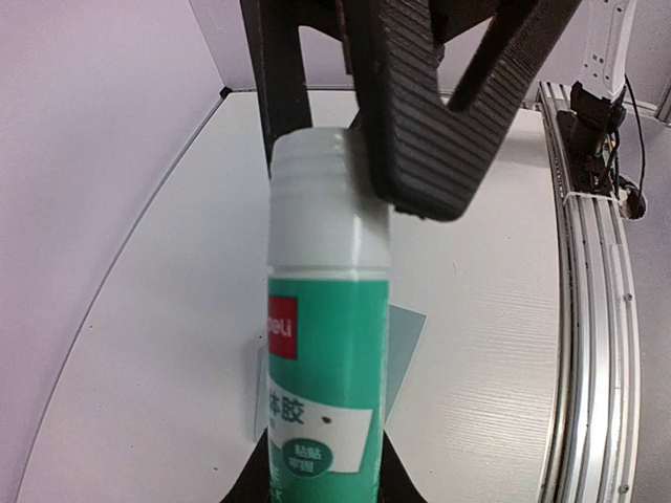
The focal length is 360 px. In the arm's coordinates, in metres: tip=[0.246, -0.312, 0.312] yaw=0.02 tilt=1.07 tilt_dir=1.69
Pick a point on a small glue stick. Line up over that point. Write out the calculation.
Small glue stick: at (329, 222)
Going straight down, the gripper lands at: (324, 429)
Error right in the image: about 0.013 m
Error up in the image: about 0.021 m
Image right, in the arm's axes = (cos(yaw), sin(yaw)) = (cos(0.02), sin(0.02)) = (1.000, 0.020)
Image up, in the arm's axes = (-sin(yaw), cos(yaw)) = (-0.020, 1.000)
Move = error right * image right + error up * image up = 0.013 * (1.000, 0.020) + 0.021 * (-0.020, 1.000) = (0.013, 0.021) m
Goal = tip + move = (0.246, -0.312) + (0.013, 0.021) = (0.259, -0.291) m
Length of the move = sqrt(0.013^2 + 0.021^2) = 0.025 m
Already lined up (within 0.02 m)? 0.025 >= 0.02, so no
